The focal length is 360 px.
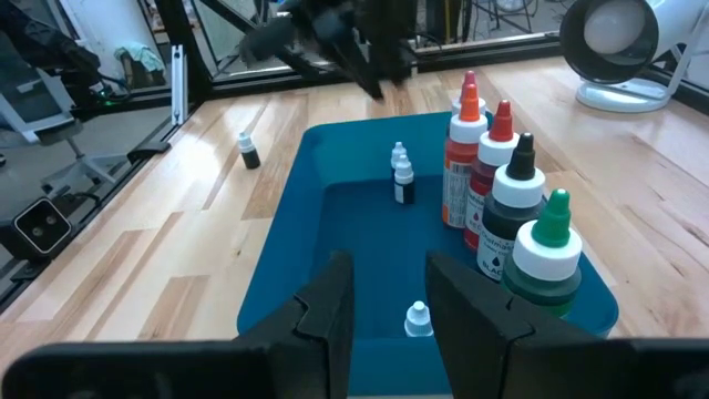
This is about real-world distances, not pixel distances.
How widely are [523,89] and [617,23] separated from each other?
166 millimetres

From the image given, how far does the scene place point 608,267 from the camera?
265 mm

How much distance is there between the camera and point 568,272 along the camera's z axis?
6.22 inches

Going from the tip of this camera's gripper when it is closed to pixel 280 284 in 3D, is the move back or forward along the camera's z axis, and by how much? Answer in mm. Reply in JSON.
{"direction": "forward", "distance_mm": 135}

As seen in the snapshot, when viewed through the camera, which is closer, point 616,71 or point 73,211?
point 73,211

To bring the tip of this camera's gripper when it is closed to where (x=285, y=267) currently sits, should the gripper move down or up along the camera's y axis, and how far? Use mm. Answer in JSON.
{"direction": "down", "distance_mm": 29}

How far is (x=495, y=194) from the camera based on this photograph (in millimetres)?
213

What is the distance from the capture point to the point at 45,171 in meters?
2.53

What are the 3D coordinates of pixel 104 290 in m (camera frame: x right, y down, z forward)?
(-0.221, 0.079, 0.313)

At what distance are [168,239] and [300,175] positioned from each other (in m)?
0.16

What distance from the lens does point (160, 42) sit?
3.69 meters

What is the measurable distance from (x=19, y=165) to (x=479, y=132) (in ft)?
11.82

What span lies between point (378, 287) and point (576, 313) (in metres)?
0.14

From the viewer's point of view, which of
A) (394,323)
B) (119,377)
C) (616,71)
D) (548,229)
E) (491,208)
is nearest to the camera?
(119,377)

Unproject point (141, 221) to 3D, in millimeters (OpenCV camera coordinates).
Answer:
(-238, 22, 395)

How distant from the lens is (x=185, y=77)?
656 millimetres

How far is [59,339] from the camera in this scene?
0.28 metres

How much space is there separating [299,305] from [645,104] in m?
0.54

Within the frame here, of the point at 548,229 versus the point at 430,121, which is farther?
the point at 430,121

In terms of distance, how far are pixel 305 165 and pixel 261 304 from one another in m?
0.16

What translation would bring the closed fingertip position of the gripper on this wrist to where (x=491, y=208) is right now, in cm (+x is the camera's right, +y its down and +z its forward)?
(7.1, -1.4, 10.8)

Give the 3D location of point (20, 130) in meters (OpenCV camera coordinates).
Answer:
(-1.644, -0.348, 1.742)

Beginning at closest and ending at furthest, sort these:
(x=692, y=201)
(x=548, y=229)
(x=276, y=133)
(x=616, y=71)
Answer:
(x=548, y=229)
(x=692, y=201)
(x=616, y=71)
(x=276, y=133)

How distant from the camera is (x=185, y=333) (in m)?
0.27

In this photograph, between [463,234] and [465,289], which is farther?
[463,234]

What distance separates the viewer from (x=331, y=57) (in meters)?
0.28

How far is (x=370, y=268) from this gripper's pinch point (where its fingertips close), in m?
0.19
